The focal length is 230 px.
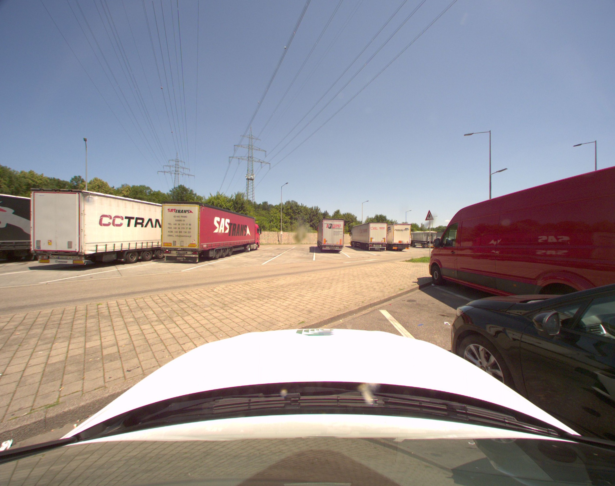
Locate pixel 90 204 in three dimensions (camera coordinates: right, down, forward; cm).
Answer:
(-1135, -186, 1178)

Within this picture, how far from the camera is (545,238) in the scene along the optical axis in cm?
398

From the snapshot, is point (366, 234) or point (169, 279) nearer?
point (169, 279)

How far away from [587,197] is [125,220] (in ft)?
60.9

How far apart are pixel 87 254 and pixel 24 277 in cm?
222

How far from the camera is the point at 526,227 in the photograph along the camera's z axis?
436 cm

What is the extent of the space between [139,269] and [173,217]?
13.0 feet

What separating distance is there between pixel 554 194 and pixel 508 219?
41.3 inches

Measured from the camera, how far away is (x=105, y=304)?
16.4 feet

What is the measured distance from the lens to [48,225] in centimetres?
1150

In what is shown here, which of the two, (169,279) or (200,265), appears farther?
(200,265)

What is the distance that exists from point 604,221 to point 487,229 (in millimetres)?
2338

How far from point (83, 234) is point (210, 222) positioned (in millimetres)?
6622

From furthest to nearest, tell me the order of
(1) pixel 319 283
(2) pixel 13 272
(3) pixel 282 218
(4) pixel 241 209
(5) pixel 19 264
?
(3) pixel 282 218
(4) pixel 241 209
(5) pixel 19 264
(2) pixel 13 272
(1) pixel 319 283

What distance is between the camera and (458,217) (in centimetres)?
685

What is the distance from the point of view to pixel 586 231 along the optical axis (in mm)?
3349

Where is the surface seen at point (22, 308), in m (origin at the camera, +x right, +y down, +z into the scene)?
(-6.51, 1.49, 5.18)

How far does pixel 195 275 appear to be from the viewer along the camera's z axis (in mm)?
10521

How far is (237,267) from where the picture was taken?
14.3 metres

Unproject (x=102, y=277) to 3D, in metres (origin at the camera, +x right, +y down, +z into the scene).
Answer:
(-9.33, 1.56, 10.24)

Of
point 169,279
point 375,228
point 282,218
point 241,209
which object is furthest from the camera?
point 282,218

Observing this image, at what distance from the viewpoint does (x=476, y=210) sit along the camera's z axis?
6003 mm
